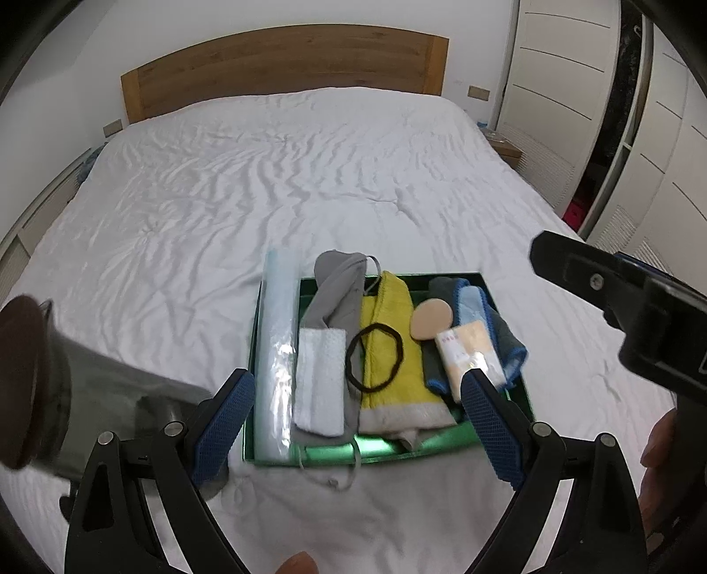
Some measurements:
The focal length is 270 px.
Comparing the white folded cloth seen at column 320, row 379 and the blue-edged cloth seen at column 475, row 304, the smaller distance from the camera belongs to the white folded cloth.
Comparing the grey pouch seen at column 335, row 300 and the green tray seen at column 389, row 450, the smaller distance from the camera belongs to the green tray.
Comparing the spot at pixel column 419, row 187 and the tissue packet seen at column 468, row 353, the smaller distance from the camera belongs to the tissue packet seen at column 468, row 353.
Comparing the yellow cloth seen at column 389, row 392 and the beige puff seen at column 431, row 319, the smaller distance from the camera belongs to the yellow cloth.
